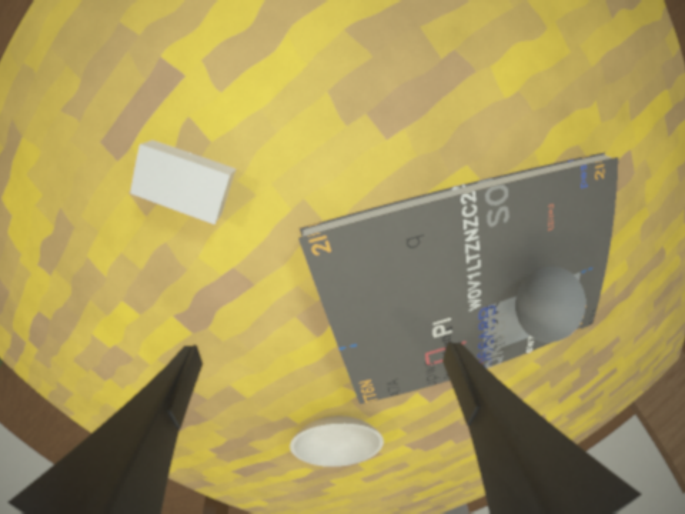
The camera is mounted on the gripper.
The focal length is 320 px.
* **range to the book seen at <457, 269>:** 0.188 meters
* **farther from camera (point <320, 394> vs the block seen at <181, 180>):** Point <320, 394>
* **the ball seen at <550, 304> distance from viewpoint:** 0.159 meters
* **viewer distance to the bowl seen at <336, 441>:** 0.288 meters
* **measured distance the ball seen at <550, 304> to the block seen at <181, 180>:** 0.213 meters
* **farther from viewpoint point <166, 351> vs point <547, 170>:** Point <166, 351>
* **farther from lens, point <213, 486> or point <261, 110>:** Point <213, 486>
